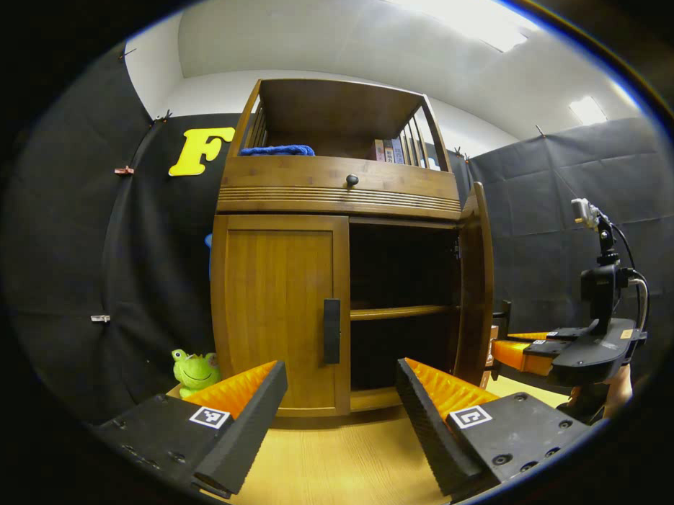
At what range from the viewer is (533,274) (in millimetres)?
844

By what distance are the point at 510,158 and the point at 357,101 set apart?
0.975m

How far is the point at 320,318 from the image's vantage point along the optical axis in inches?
17.22

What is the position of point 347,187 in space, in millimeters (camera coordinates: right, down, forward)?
(23, -157, 474)

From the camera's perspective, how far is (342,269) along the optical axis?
1.481 ft

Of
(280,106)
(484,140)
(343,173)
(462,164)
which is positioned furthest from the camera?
(484,140)

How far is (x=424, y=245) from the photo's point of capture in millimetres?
692

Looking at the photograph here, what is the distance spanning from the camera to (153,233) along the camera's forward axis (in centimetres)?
74.2

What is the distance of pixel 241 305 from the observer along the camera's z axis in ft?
1.357

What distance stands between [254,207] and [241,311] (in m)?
0.238

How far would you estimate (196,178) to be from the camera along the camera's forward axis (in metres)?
0.823

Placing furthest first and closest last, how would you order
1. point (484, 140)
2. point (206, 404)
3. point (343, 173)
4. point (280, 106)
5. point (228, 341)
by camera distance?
point (484, 140)
point (280, 106)
point (343, 173)
point (228, 341)
point (206, 404)

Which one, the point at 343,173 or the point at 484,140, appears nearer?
the point at 343,173

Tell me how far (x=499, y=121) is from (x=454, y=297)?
2574 millimetres

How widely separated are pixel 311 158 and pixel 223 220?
0.803ft

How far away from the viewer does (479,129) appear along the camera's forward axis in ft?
5.181

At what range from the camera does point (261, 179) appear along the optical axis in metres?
0.451

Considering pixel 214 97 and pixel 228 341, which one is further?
pixel 214 97

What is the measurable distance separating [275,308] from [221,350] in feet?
0.516

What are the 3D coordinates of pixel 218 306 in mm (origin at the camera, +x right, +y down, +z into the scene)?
(-233, 119, 398)

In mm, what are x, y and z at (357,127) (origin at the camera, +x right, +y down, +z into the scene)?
(86, -597, 834)

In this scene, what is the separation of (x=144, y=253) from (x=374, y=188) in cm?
93.1

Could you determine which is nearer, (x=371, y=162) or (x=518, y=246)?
(x=371, y=162)
